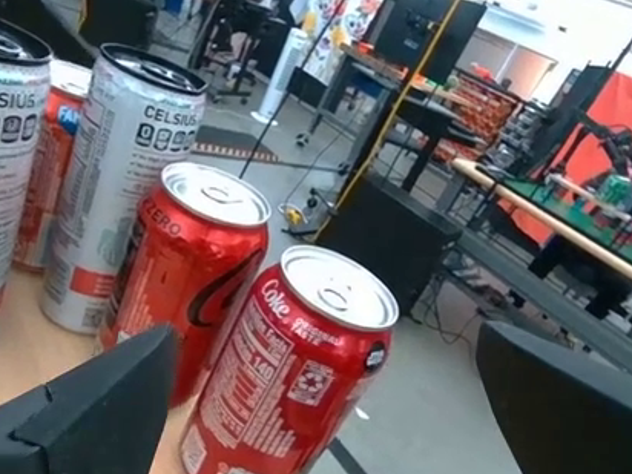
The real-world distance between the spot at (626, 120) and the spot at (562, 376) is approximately 447 centimeters.
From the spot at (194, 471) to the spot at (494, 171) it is 262 centimeters.
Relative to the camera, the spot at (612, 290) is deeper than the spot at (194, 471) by 255 centimeters.
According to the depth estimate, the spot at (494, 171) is 261 centimeters from the camera.
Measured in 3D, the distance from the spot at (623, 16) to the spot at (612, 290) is 293 centimeters.
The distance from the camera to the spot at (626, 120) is 384 centimeters.
